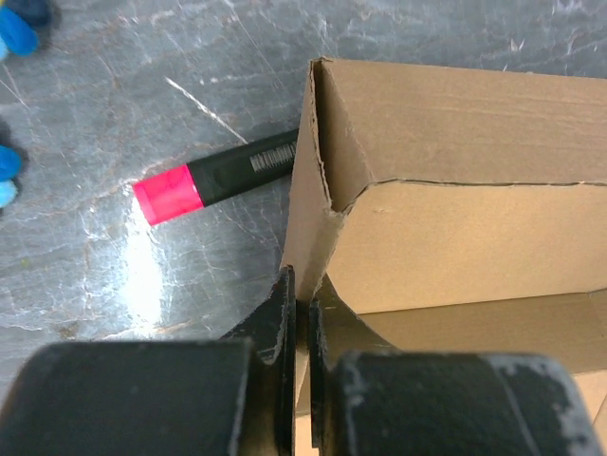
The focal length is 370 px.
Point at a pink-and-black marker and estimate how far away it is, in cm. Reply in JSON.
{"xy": [207, 180], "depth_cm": 21.3}
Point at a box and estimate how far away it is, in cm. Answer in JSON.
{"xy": [439, 206], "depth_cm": 17.9}
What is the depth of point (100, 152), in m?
0.211
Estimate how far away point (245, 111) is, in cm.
22.7
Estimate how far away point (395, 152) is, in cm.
8.8
